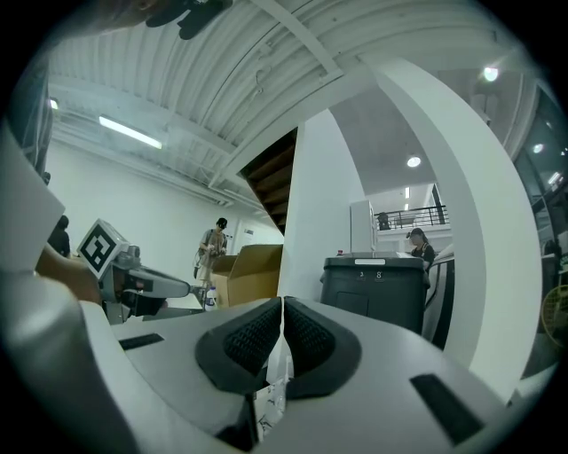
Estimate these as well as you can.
> Which is nearer to us in this shot, pixel (294, 320) or the dark bin at pixel (377, 292)? Reply in plain English.
Measured from the camera, the closer of pixel (294, 320) and the dark bin at pixel (377, 292) is pixel (294, 320).
> Find the depth of pixel (358, 189). Reply in plain English.
From the viewpoint of this photo, pixel (358, 189) is 2.574 meters away.
> Next, the distance between pixel (294, 320) and the dark bin at pixel (377, 292). Reply in plain English.
The dark bin at pixel (377, 292) lies at a distance from pixel (294, 320) of about 0.617 meters.
> Order pixel (380, 150) and pixel (304, 166) by distance to the camera: which is closest? Reply in plain English.
Looking at pixel (380, 150) and pixel (304, 166), what sits nearer the lens is pixel (304, 166).
> Is pixel (321, 124) nearer the camera than pixel (295, 257) is? Answer yes or no.
no
> What's the distance from my viewpoint to pixel (257, 287)? Reply in plain English.
The estimated depth of pixel (257, 287) from the camera is 0.869 meters.
